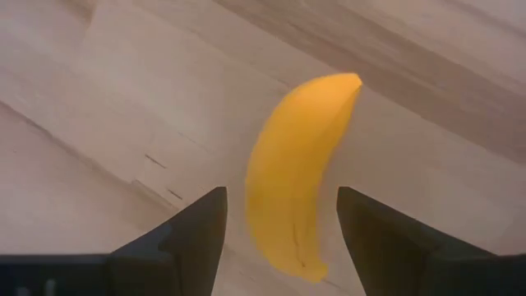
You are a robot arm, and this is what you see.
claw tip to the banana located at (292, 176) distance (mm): 9
